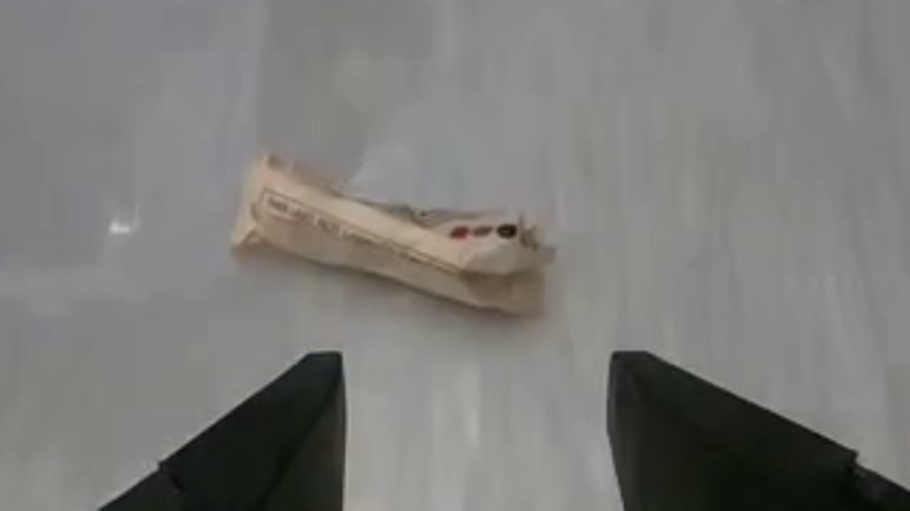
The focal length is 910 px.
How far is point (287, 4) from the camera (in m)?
0.26
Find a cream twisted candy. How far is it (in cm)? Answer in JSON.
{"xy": [388, 240], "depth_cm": 19.9}
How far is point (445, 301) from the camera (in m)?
0.21
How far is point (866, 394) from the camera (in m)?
0.19
